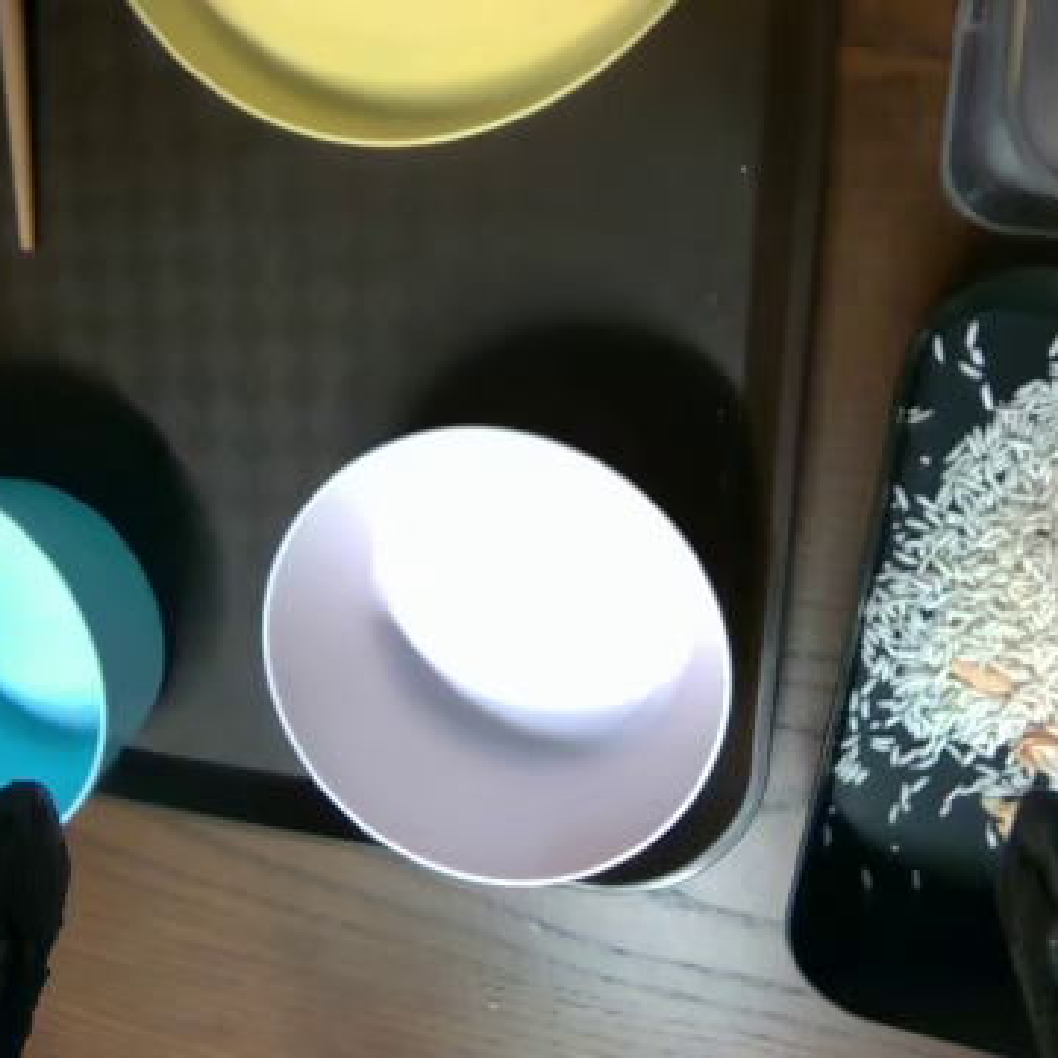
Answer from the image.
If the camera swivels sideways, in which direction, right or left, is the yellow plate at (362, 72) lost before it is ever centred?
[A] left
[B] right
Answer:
[B]
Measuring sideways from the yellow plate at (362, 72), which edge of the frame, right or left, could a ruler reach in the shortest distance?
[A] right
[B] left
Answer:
[B]
